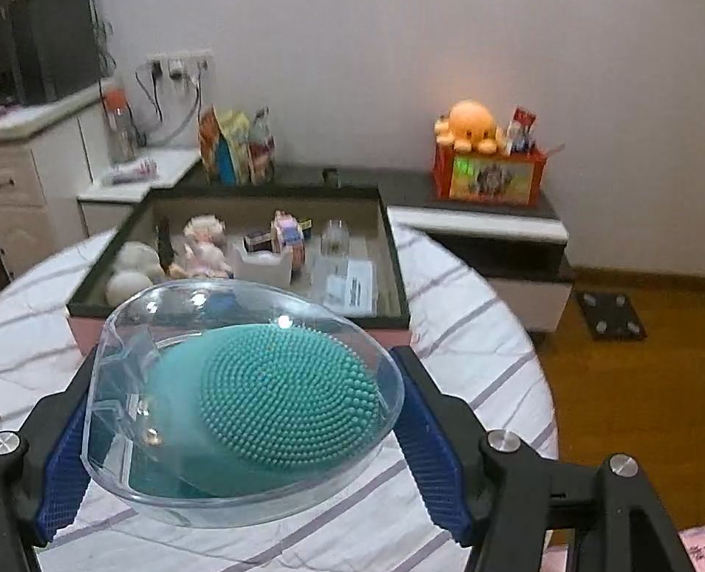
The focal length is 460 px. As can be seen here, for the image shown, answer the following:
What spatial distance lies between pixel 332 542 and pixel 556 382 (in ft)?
3.98

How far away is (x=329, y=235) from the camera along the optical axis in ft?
1.47

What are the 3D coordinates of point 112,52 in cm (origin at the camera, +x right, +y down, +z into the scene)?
(-80.1, -80.8, 126.3)

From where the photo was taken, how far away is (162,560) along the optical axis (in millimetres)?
220

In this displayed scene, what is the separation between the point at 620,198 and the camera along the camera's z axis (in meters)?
1.47

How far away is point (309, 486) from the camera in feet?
0.28

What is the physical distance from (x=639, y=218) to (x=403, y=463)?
1.68 meters

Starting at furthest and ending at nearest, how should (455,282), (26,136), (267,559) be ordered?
1. (26,136)
2. (455,282)
3. (267,559)

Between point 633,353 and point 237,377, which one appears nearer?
point 237,377

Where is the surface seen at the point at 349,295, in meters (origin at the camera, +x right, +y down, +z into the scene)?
(-0.002, 0.008, 0.387)

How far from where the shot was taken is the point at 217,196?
0.51 m

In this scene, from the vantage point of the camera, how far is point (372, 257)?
486 millimetres

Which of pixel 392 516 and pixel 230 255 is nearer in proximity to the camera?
pixel 392 516

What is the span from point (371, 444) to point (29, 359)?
14.69 inches

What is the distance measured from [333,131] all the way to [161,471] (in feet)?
4.72

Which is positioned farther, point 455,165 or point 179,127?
point 179,127

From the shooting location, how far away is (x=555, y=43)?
3.920 feet

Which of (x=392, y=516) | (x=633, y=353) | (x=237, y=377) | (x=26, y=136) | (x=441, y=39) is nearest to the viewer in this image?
(x=237, y=377)

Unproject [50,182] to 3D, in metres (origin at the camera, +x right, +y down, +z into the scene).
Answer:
(-0.840, -0.283, 1.054)

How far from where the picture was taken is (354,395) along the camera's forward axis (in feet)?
0.32

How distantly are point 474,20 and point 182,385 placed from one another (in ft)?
4.67

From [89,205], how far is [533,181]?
1.34m

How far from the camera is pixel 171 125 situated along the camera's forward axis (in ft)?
4.64
